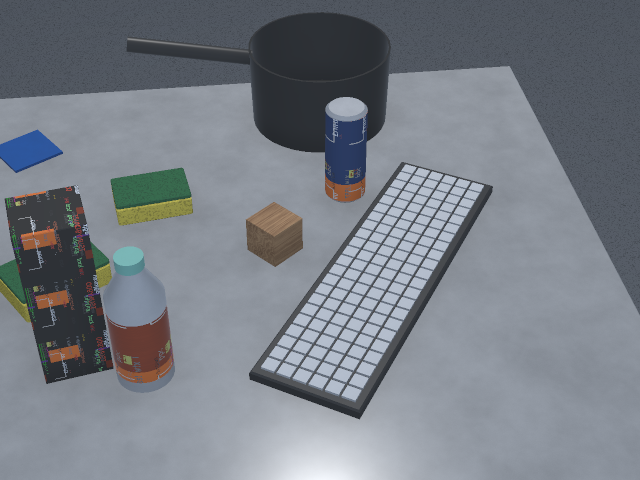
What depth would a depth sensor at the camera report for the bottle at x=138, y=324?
~3.4 feet

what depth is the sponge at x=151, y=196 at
~4.3 feet

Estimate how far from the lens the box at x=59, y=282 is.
~3.4 feet

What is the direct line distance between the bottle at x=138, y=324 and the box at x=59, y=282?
~0.3 feet

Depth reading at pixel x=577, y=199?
~4.5 feet

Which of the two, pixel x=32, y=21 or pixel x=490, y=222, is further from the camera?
pixel x=32, y=21

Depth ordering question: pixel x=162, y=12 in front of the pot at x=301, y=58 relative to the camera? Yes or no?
no

